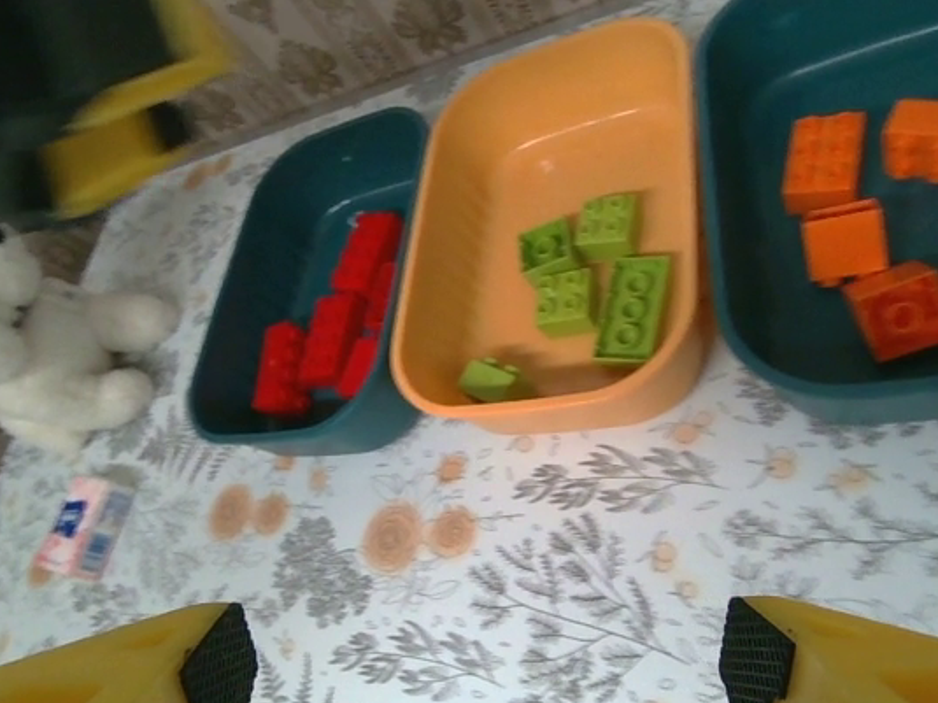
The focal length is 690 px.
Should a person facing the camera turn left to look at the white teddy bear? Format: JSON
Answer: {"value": "no"}
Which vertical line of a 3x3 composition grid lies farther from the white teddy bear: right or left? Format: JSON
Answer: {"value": "right"}
